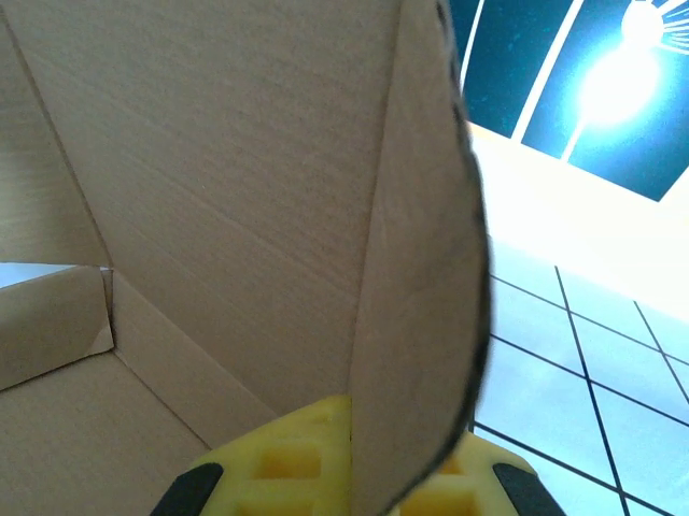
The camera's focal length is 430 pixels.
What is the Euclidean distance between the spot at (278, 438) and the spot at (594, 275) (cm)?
around 53.0 centimetres
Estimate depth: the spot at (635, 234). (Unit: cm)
around 46.9 centimetres
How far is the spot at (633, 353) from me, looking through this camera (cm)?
around 40.2 centimetres
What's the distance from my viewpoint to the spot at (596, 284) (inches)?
around 19.8 inches
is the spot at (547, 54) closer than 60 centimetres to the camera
yes
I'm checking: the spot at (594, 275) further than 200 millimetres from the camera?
yes
